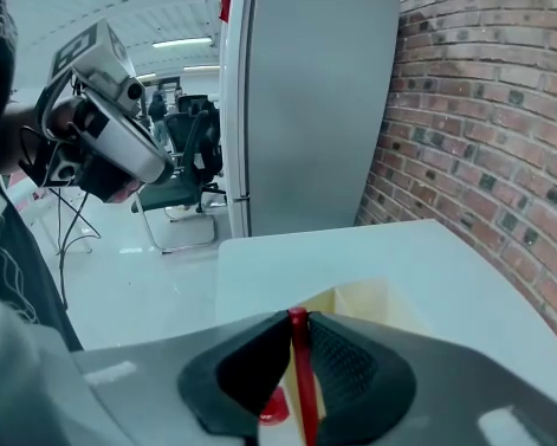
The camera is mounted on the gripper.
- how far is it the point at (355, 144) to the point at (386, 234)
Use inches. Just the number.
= 15.4
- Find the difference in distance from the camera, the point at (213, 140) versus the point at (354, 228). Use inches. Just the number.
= 49.0
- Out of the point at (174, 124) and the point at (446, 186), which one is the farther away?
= point at (174, 124)
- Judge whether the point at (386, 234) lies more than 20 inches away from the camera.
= no
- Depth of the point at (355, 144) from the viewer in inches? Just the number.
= 23.1
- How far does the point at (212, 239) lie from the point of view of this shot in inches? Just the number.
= 58.1
